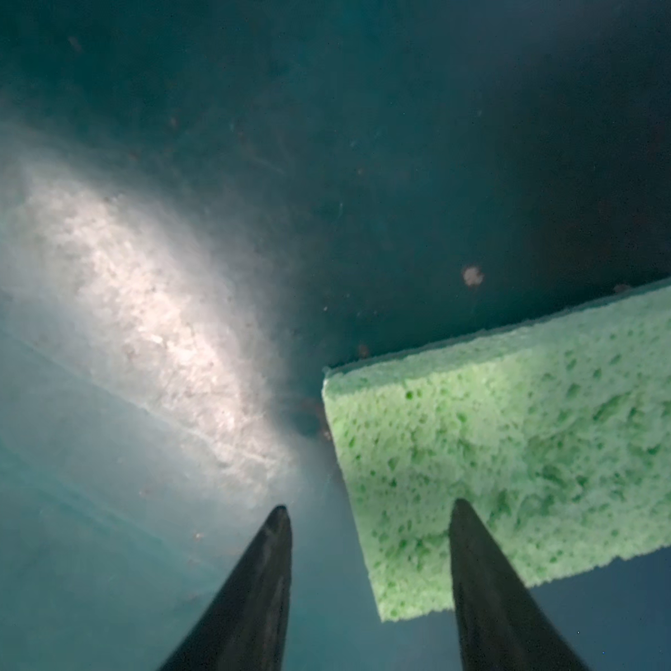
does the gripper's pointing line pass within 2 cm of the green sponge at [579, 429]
Nope.

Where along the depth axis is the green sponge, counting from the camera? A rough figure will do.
~10 cm.

